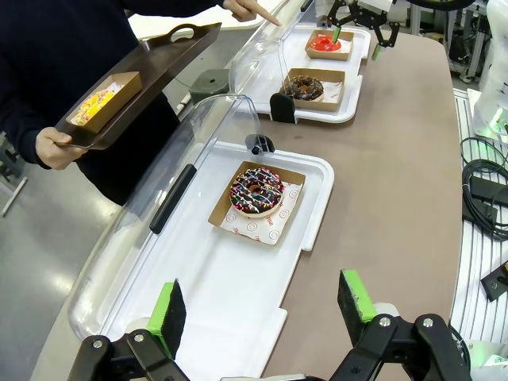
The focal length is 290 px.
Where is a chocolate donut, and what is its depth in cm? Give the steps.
Pixel: (258, 188)
Edge pixels: (238, 210), (275, 173)
Span in pixels = √((275 − 238)² + (210 − 173)²) = 52 px
Actual span ≈ 9.2 cm
Distance from the camera = focal length × actual span / span in pixels = 290 × 9.2 / 52 = 51.3 cm
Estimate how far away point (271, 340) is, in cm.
37.3
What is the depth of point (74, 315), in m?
0.293
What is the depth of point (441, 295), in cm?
36.7
